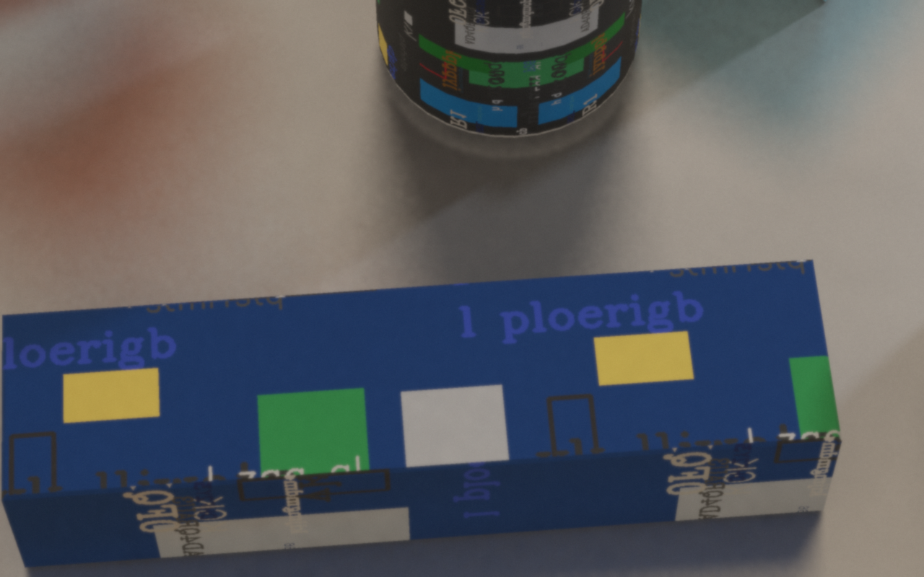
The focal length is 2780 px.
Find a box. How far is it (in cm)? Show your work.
Pixel: (416, 412)
Endpoints: (408, 287), (426, 538)
Span in the image = √((426 − 408)² + (538 − 287)²) = 252 px
Physical span ≈ 5.8 cm
Distance = focal length × physical span ÷ span in the image = 2780 × 5.8 ÷ 252 = 64.0 cm
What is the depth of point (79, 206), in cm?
68.2
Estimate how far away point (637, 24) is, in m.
0.683
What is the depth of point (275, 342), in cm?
62.0
